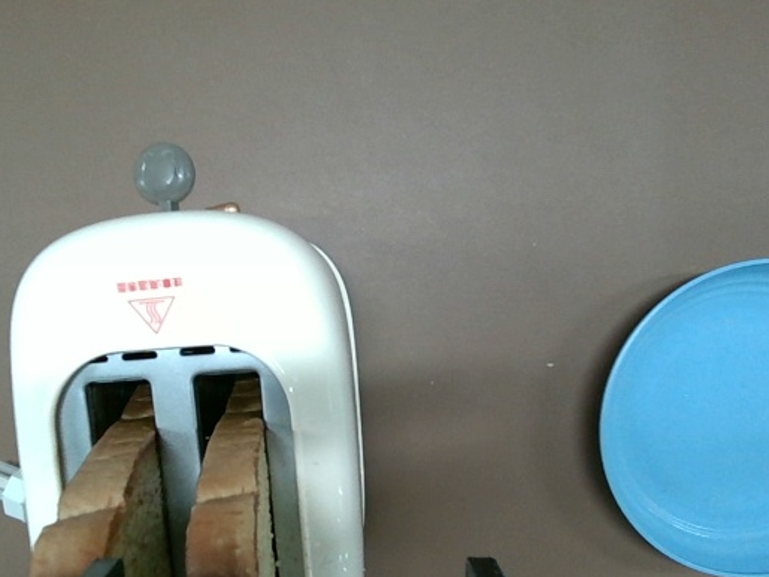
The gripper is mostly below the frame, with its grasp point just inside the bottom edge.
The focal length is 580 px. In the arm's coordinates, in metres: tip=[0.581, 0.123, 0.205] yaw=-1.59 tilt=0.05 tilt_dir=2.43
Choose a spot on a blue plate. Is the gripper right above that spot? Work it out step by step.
Blue plate: pixel (705, 396)
Going straight down, the gripper lands at: (310, 499)
Offset right in the picture ~ 0.241 m
Offset up in the picture ~ 0.003 m
Picture right, in the arm's axes = (cos(yaw), sin(yaw)) = (cos(-1.59), sin(-1.59)) = (-0.019, -1.000)
Picture up, in the arm's axes = (-sin(yaw), cos(yaw)) = (1.000, -0.019)
Move = offset right * picture right + offset up * picture up = 0.241 * (-0.019, -1.000) + 0.003 * (1.000, -0.019) = (-0.002, -0.241) m
Goal = tip + move = (0.581, 0.123) + (-0.002, -0.241) = (0.579, -0.118) m
Distance to move = sqrt((-0.002)**2 + (-0.241)**2) = 0.241 m
Lined up (within 0.02 m)? 0.241 >= 0.02, so no
